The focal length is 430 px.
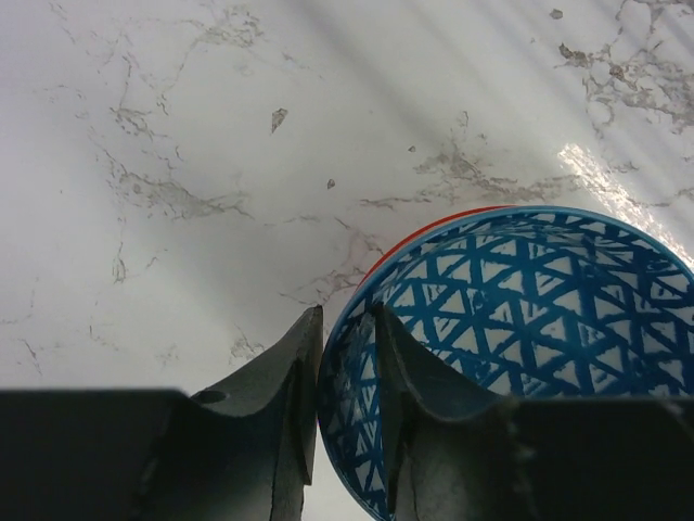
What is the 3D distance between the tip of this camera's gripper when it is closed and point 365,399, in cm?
3.1

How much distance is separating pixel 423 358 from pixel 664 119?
163 millimetres

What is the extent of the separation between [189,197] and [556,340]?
17.4 centimetres

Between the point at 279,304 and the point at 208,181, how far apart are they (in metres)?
0.067

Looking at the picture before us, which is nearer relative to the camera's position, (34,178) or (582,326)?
(582,326)

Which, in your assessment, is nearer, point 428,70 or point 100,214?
point 428,70

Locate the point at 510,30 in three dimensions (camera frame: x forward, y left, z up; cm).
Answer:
(17.7, -6.6, 9.7)

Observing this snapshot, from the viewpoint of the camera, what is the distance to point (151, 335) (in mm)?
218

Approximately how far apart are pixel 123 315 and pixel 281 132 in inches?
4.88

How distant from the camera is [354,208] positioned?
0.644 feet

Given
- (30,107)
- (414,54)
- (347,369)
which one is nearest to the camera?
(347,369)

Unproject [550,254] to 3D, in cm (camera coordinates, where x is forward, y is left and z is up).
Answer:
(15.3, -7.1, 0.3)

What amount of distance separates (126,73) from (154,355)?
0.455ft

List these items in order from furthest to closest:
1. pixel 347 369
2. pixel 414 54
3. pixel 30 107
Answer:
pixel 30 107, pixel 414 54, pixel 347 369

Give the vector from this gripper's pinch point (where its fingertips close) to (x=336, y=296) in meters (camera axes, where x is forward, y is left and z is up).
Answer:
(0.055, 0.006, 0.002)

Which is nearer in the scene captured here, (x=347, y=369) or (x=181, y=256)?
(x=347, y=369)

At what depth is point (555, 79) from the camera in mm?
179

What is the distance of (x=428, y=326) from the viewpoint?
0.167 meters

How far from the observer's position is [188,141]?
199 mm

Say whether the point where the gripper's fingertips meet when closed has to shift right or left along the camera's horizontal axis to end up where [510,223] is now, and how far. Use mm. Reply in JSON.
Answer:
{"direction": "right", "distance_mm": 48}

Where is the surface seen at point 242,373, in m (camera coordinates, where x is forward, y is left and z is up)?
(0.088, 0.023, -0.023)

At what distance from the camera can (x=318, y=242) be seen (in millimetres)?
201

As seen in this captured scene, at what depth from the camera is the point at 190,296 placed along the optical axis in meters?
0.212

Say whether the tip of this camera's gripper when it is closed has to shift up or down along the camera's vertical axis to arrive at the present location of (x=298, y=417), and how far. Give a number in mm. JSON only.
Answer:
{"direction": "down", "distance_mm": 17}

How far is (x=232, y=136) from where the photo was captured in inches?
7.75

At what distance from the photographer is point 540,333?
16.4cm

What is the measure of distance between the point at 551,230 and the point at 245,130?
0.452 feet
